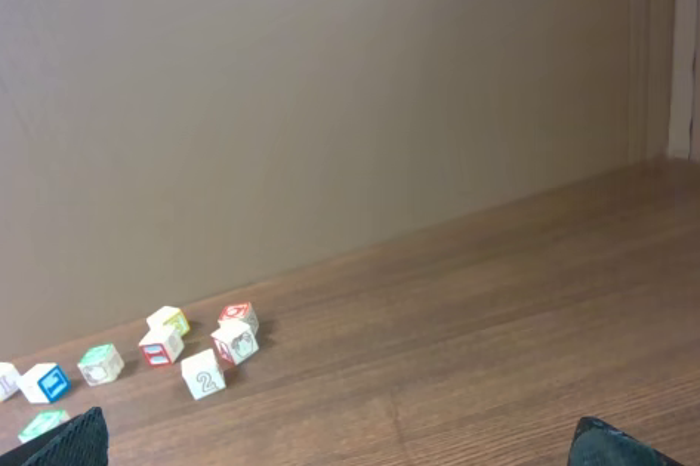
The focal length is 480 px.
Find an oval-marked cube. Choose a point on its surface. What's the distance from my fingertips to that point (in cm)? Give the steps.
Where the fingertips would meet: at (337, 440), depth ~ 9.5 cm
Oval-marked cube: at (45, 383), depth ~ 49.6 cm
Forward = object depth - fingertip depth = 49.6 - 9.5 = 40.1 cm
Right of the fingertips ~ -30.6 cm
Down from the fingertips ~ 9.0 cm
Total distance = sqrt(forward**2 + right**2 + down**2) = sqrt(40.1**2 + (-30.6)**2 + 9.0**2) = 51.2 cm
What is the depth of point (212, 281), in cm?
62.9
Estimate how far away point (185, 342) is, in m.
0.541
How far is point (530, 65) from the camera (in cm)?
58.0
